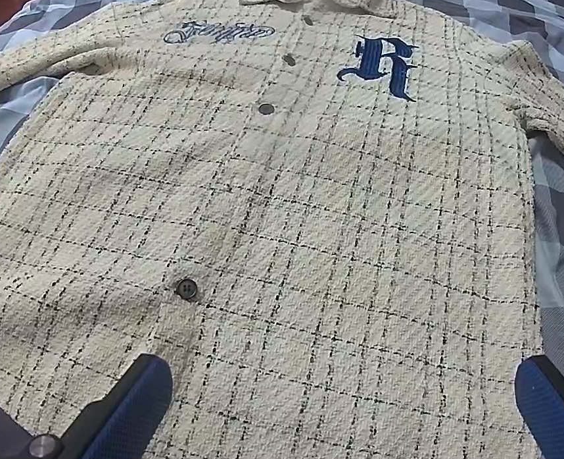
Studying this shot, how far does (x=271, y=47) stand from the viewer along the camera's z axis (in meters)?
0.433

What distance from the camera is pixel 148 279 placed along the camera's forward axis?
269mm

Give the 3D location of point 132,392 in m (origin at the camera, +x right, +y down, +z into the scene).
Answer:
(-0.039, 0.040, 0.091)

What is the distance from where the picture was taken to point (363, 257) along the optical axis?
11.12 inches

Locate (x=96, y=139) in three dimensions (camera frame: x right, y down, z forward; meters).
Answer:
(-0.179, -0.085, 0.352)

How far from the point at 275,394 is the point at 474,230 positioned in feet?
0.637

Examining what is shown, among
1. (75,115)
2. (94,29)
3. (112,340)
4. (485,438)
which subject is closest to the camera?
(485,438)

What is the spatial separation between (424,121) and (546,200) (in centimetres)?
13.8

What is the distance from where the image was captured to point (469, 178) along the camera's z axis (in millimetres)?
316

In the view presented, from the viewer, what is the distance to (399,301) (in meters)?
0.262

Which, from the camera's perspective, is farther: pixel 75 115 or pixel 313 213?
pixel 75 115

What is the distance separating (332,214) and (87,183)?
21.1cm

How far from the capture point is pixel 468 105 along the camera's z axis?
1.208 ft

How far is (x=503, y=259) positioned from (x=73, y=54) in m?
0.521

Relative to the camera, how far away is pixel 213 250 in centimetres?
28.2

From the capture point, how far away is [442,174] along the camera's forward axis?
320 millimetres

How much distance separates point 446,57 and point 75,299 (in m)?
0.458

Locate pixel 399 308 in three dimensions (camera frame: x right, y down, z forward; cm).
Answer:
(7.8, 5.3, 26.0)

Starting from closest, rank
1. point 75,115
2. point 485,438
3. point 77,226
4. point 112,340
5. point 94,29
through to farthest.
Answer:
1. point 485,438
2. point 112,340
3. point 77,226
4. point 75,115
5. point 94,29

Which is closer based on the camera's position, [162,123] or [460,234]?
[460,234]

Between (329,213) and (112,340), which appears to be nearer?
(112,340)

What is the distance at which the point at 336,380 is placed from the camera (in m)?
0.232

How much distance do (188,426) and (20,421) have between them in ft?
0.419
